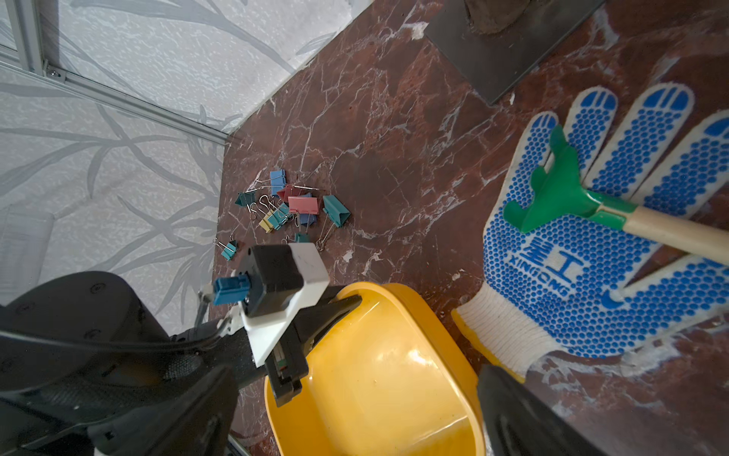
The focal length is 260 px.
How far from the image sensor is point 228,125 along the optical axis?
0.789 meters

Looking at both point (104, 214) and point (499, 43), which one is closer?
point (499, 43)

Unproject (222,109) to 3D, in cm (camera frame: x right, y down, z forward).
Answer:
(-37.6, -31.6, 72.2)

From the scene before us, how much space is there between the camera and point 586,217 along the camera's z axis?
186 mm

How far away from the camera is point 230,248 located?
63.1 cm

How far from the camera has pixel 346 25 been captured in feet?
1.546

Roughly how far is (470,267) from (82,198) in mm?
850

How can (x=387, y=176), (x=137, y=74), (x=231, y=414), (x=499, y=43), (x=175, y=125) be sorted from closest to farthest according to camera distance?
(x=231, y=414) → (x=499, y=43) → (x=387, y=176) → (x=137, y=74) → (x=175, y=125)

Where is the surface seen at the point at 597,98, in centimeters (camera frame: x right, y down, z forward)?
(18.5, -9.3, 19.5)

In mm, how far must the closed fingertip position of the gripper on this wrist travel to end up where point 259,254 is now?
87

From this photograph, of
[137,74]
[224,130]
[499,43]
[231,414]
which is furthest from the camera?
[224,130]

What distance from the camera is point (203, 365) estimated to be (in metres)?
0.186

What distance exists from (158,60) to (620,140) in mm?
790

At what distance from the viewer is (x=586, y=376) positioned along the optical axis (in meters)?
0.187

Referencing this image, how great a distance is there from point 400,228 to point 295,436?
26.3cm

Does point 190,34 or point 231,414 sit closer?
point 231,414

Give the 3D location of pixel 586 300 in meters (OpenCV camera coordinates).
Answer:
(0.170, 0.048, 0.188)

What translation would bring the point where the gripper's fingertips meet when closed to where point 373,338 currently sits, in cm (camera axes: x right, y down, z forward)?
(2.0, 6.6, 20.0)

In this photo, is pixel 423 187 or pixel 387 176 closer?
pixel 423 187

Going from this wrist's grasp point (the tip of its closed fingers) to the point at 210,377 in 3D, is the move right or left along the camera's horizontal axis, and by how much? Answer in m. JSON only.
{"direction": "left", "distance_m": 0.048}

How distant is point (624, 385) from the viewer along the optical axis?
17.4 cm

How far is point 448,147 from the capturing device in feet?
0.931

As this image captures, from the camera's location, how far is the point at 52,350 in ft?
0.397

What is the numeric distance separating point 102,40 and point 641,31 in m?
0.828

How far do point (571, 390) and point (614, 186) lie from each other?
0.144 m

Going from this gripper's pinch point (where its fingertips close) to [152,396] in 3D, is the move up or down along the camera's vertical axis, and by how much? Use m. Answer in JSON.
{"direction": "down", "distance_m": 0.049}

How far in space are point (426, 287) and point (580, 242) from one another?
13.7 cm
